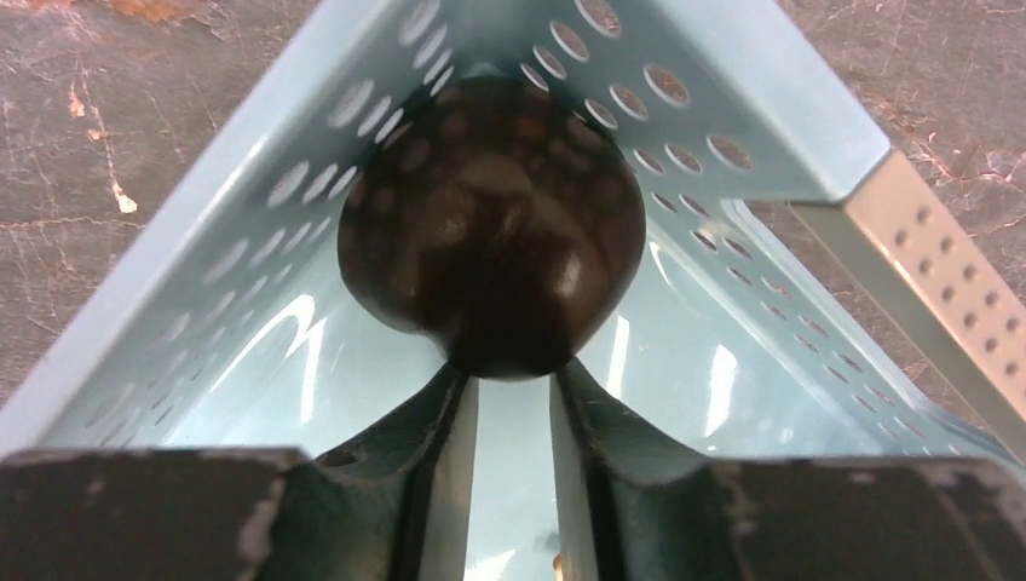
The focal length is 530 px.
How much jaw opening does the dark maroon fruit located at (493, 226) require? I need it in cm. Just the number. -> 5.8
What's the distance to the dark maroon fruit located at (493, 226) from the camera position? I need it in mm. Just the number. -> 98
